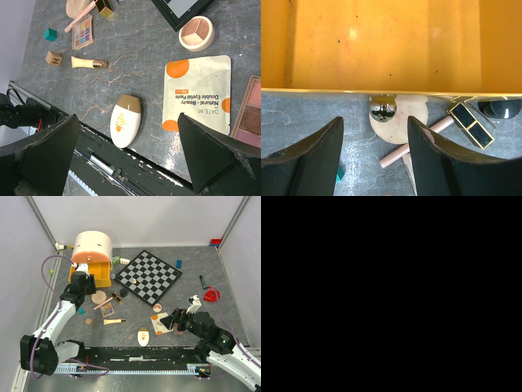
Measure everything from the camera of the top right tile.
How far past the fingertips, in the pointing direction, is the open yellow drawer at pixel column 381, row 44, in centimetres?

8.0 cm

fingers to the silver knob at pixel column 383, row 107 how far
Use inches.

0.7 in

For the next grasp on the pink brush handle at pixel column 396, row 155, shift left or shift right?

Right

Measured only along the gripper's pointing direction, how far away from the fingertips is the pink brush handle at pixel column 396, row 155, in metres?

0.021 m

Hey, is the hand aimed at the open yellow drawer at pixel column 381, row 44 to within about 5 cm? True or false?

True

